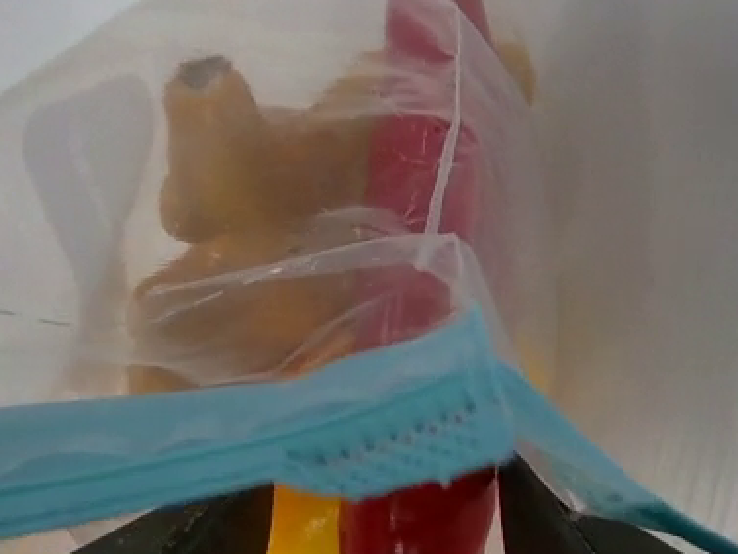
In the depth comparison of the surface at [580, 490] and the surface at [709, 257], the closer one is the surface at [580, 490].
Relative to the camera, the surface at [719, 343] sits at a depth of 0.179 m.
The segment joining the surface at [719, 343] and the surface at [709, 257] has a length of 0.021 m.
In camera coordinates, the surface at [531, 71] has a depth of 0.203 m.
The distance between the lens and the surface at [613, 245] is 0.193 m.
Going straight from the surface at [666, 486] to the surface at [531, 71] covers 0.112 m.
In camera coordinates, the surface at [666, 486] has a depth of 0.187 m.
